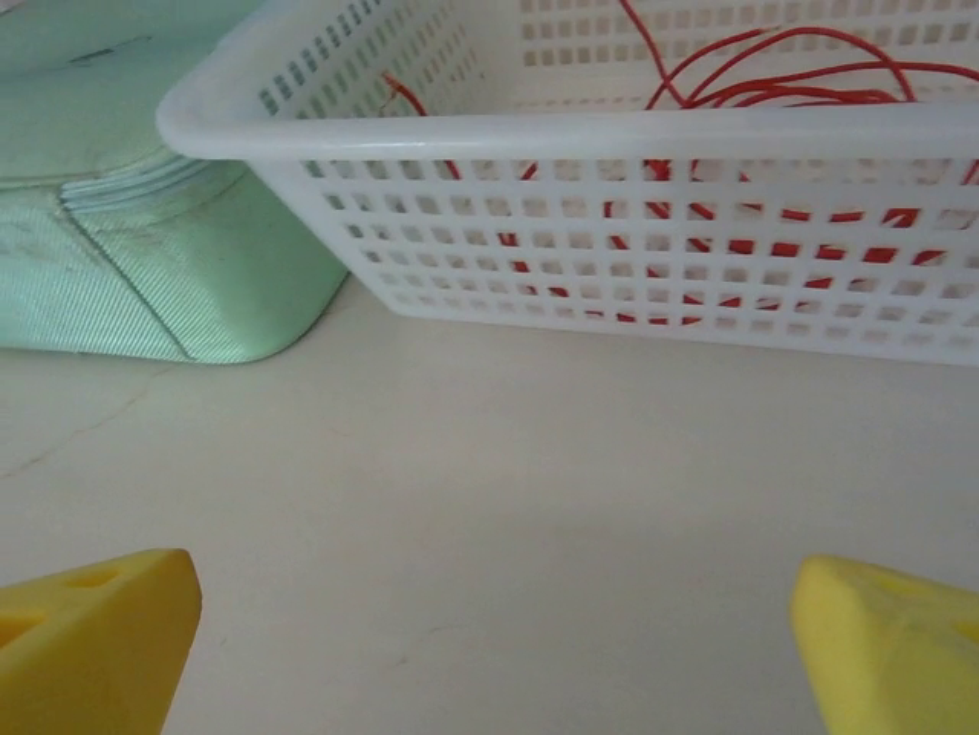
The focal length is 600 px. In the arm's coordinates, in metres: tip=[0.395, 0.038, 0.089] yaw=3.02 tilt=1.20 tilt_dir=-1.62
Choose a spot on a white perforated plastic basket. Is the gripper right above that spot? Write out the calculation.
White perforated plastic basket: at (525, 80)
Going straight down, the gripper lands at: (544, 702)
Error right in the picture: about 0.007 m (measured parallel to the ground, though from here the point appears left of the landing spot)
Error up in the picture: about 0.311 m
Picture right, in the arm's axes = (cos(yaw), sin(yaw)) = (cos(3.02), sin(3.02)) = (-0.993, 0.121)
Picture up, in the arm's axes = (-sin(yaw), cos(yaw)) = (-0.121, -0.993)
Move = error right * picture right + error up * picture up = 0.007 * (-0.993, 0.121) + 0.311 * (-0.121, -0.993) = (-0.045, -0.308) m
Goal = tip + move = (0.395, 0.038) + (-0.045, -0.308) = (0.350, -0.270) m
Length of the move = sqrt((-0.045)^2 + (-0.308)^2) = 0.311 m
Lined up (within 0.02 m)? 0.311 >= 0.02, so no
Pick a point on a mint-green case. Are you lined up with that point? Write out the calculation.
Mint-green case: at (141, 251)
Going straight down, the gripper lands at: (544, 702)
Error right in the picture: about -0.128 m
Error up in the picture: about 0.128 m
Picture right, in the arm's axes = (cos(yaw), sin(yaw)) = (cos(3.02), sin(3.02)) = (-0.993, 0.121)
Picture up, in the arm's axes = (-sin(yaw), cos(yaw)) = (-0.121, -0.993)
Move = error right * picture right + error up * picture up = -0.128 * (-0.993, 0.121) + 0.128 * (-0.121, -0.993) = (0.112, -0.143) m
Goal = tip + move = (0.395, 0.038) + (0.112, -0.143) = (0.507, -0.105) m
Length of the move = sqrt(0.112^2 + (-0.143)^2) = 0.182 m
Lined up (within 0.02 m)? 0.182 >= 0.02, so no
